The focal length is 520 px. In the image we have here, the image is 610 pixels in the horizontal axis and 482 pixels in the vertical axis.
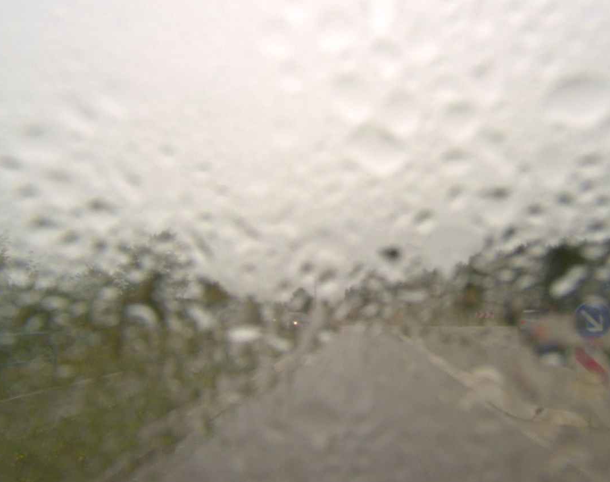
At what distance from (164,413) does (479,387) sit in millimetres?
6279

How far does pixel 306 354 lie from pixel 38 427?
1446 centimetres

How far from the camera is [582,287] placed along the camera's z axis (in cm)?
7238

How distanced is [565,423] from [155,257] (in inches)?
974

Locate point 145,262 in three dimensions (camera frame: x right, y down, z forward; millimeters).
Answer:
(-8586, 1345, 29092)

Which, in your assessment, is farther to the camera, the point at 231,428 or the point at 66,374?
the point at 66,374

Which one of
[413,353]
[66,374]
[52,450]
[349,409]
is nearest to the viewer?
[52,450]

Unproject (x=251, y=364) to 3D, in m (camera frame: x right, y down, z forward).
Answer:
(-1.36, 3.24, 13.30)

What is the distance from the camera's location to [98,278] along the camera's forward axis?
4673 centimetres

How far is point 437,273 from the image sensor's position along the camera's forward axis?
3022 centimetres

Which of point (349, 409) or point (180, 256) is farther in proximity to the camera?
point (180, 256)

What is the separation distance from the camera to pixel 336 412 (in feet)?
29.2

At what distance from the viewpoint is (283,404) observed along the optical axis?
384 inches

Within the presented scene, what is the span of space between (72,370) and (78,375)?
0.57 metres

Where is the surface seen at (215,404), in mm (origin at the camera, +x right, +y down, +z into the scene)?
(-1604, 2973, 9184)

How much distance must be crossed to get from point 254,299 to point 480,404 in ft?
228

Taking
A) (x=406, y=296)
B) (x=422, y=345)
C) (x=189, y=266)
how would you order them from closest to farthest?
(x=422, y=345)
(x=189, y=266)
(x=406, y=296)

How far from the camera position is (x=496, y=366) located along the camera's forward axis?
13.7m

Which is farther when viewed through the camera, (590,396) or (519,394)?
(519,394)

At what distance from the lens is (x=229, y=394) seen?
1053 cm

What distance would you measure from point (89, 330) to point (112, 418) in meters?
17.1

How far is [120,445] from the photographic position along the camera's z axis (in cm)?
625

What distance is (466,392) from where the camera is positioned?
34.6 feet
